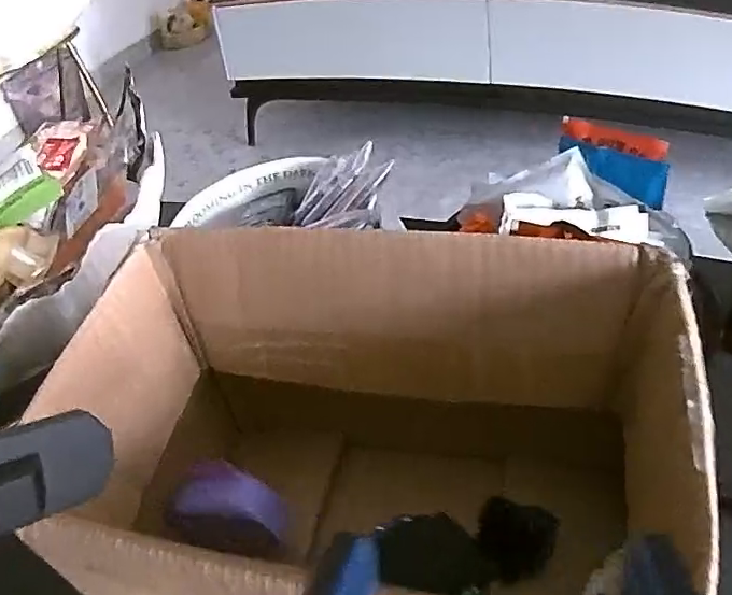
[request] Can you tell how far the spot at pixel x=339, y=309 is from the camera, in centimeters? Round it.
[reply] 28
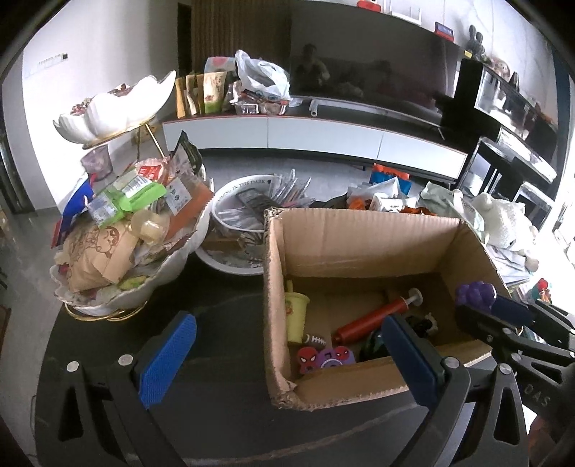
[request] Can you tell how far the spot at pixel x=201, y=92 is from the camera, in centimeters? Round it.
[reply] 97
